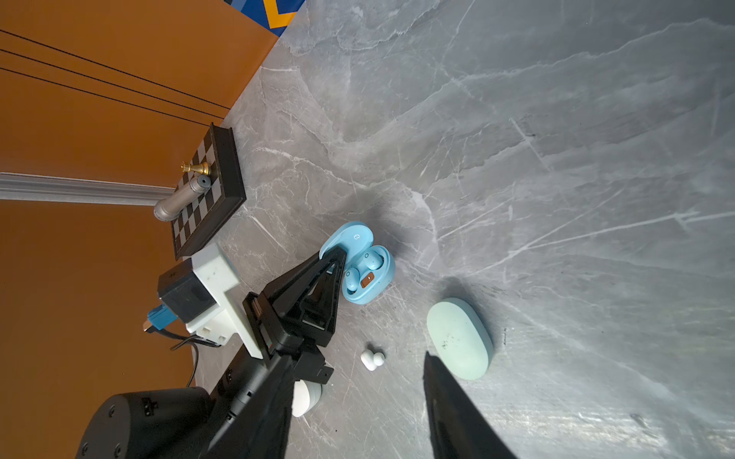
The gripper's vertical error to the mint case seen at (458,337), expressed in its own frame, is 8.1 cm down.
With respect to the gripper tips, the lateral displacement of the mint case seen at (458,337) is 7.9 cm to the right.
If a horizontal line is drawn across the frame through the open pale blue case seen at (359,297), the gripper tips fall below it.
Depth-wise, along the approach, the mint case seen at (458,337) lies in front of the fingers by 8.5 cm.
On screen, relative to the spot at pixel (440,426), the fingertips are higher.
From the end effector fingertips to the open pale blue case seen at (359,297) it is 14.2 cm.
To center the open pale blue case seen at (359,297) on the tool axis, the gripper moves 0.2 cm to the left and 7.4 cm down.
